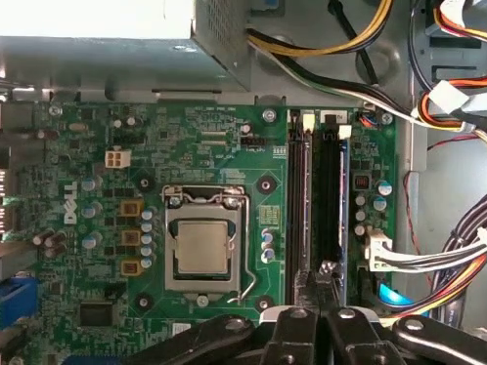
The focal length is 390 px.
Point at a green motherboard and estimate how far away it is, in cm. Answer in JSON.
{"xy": [112, 157], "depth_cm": 23.0}
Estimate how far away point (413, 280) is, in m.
0.258
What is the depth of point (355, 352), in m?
0.083
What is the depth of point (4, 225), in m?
0.233
